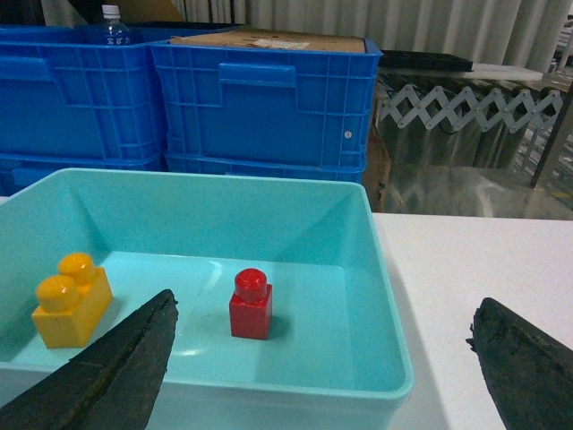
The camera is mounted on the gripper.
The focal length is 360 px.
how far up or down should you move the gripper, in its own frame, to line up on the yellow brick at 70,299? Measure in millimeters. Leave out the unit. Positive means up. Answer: -118
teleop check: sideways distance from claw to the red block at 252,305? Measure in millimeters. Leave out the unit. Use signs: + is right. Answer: -44
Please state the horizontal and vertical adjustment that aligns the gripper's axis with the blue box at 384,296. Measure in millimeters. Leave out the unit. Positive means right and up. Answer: [46, -79]
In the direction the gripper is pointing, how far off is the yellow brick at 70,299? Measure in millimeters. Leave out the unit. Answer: 129
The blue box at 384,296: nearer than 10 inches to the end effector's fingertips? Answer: Yes.
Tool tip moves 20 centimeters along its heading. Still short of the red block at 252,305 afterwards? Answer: No.
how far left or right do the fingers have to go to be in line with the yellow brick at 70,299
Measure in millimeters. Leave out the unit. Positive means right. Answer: -183
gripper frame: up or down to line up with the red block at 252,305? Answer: down
